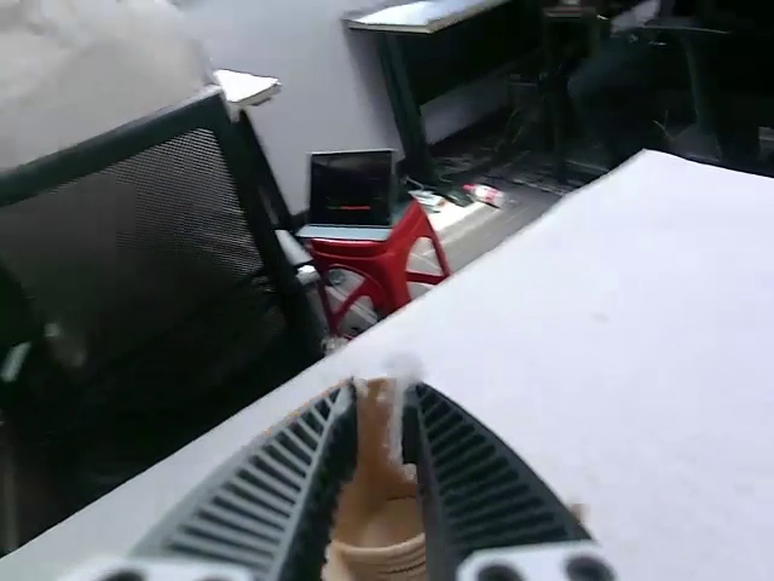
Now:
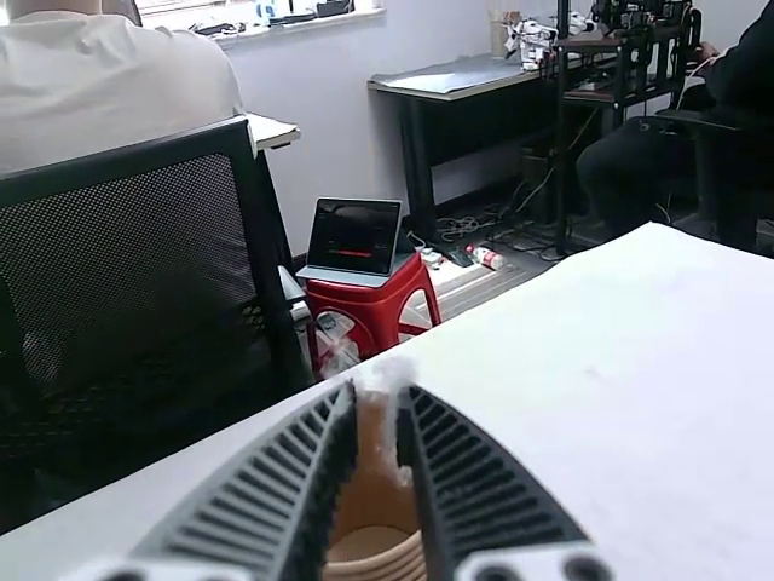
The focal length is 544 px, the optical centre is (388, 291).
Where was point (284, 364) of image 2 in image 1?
[300, 327]
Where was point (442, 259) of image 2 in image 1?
[442, 201]
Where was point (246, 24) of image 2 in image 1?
out of view
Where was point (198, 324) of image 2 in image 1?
[209, 297]
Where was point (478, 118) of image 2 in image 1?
[462, 48]
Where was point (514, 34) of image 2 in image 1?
out of view
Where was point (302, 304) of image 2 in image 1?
[308, 267]
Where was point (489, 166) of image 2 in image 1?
[478, 98]
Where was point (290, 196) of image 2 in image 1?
[280, 153]
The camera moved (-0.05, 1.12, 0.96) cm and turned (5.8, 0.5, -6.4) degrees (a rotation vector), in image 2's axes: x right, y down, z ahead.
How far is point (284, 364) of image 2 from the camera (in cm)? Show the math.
Same point in image 1: (300, 327)
Lens distortion: small
Corrected for the turn = (300, 327) rotated by (-5.8, -0.5, 6.4) degrees = (288, 372)
Shift in y = 372 - 364 = 8 px, too small to triangulate
Depth by eye ~ 84.1 cm
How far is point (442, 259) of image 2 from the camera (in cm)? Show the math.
Same point in image 1: (442, 201)
Lens distortion: small
Corrected for the turn = (442, 201) rotated by (-5.8, -0.5, 6.4) degrees = (443, 263)
Shift in y = 263 - 259 = 4 px, too small to triangulate
Depth by eye ~ 224.9 cm
